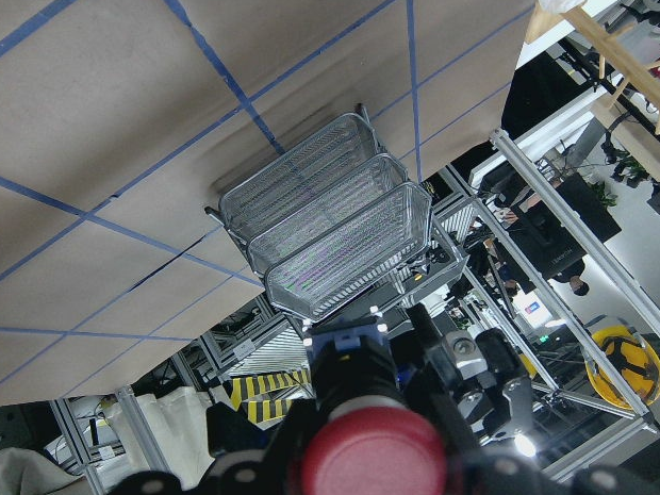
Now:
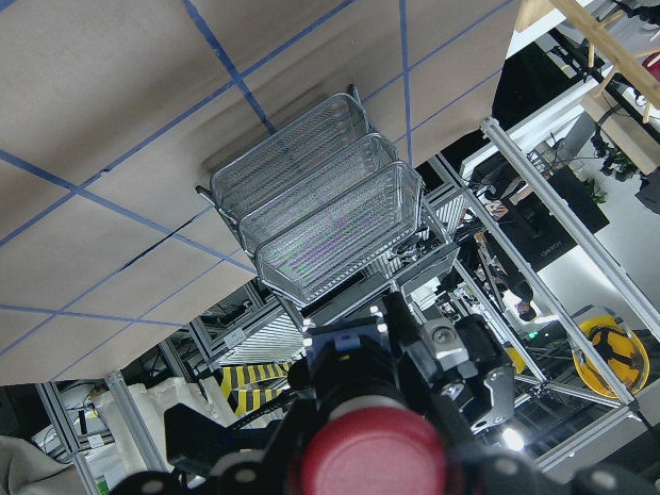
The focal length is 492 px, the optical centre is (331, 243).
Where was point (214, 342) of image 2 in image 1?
[223, 353]
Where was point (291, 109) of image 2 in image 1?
[299, 129]
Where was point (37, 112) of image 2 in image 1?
[46, 143]
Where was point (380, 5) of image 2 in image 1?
[388, 26]
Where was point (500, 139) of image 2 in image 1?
[509, 150]
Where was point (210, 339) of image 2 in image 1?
[219, 349]
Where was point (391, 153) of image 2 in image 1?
[400, 173]
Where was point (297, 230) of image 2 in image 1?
[306, 251]
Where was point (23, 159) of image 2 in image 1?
[33, 188]
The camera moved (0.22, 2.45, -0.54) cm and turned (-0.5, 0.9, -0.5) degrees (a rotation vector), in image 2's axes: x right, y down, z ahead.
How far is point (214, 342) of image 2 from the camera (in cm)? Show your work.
Match in image 1: (223, 353)
Lens distortion: small
Without the rotation = (223, 353) rotated by (0.5, -0.9, 0.5) degrees = (214, 348)
Parallax in y = 348 - 342 = 6 px, too small to triangulate
Depth: about 198.2 cm
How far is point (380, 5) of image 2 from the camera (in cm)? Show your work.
Match in image 1: (388, 26)
Lens distortion: small
Without the rotation = (388, 26) rotated by (0.5, -0.9, 0.5) degrees = (382, 22)
Parallax in y = 22 - 5 = 17 px
Pixels from centre = 22 - 243 = -221 px
Depth = (focal length * move down - pixels from centre * move ahead) / parallax = (492 * 2.45 - (-221) * (-0.54)) / 17 = (1205.4 - 119.34) / 17 = 1086.06 / 17 = 63.9 cm
